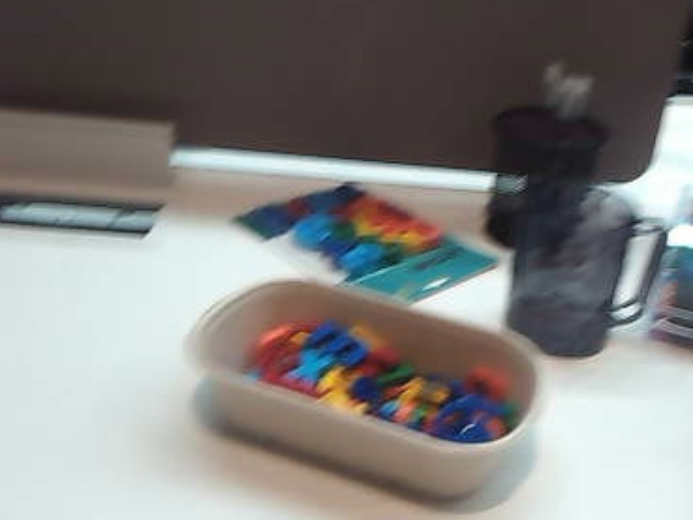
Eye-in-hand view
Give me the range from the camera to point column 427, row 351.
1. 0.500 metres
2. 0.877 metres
1. 0.500 metres
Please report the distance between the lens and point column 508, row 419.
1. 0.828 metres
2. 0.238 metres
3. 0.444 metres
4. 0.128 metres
3. 0.444 metres
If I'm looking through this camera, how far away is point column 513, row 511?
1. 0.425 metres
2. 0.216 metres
1. 0.425 metres
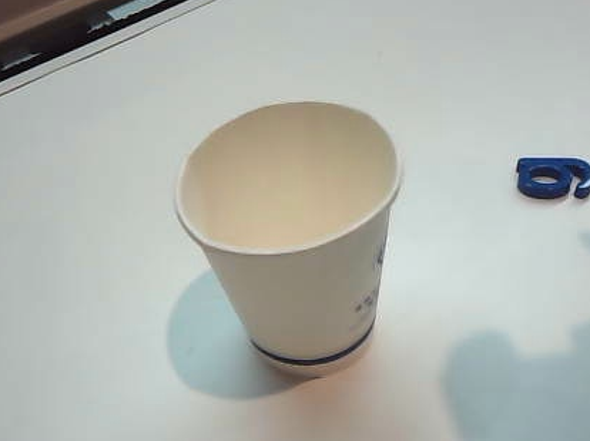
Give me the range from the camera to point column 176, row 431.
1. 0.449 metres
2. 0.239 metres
2. 0.239 metres
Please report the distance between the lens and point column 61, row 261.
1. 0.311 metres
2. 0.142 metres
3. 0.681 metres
1. 0.311 metres
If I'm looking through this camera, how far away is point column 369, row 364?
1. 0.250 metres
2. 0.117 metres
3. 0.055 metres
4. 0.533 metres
1. 0.250 metres
